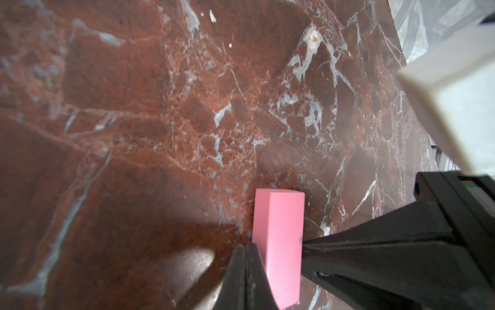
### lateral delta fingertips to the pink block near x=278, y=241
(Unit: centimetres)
Right by 1.8 centimetres.

